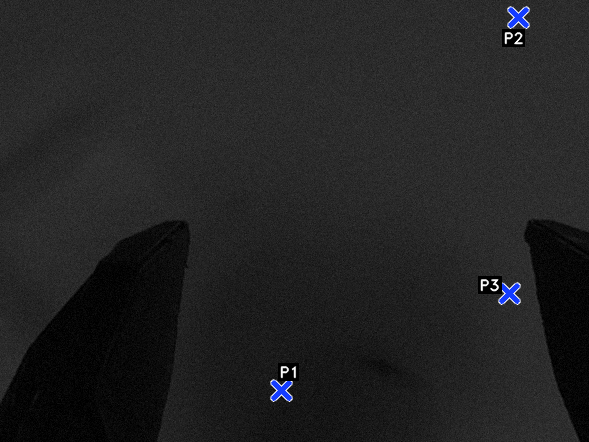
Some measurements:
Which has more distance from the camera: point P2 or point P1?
point P2
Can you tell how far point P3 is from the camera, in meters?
0.219 meters
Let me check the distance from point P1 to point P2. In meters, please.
0.229 meters
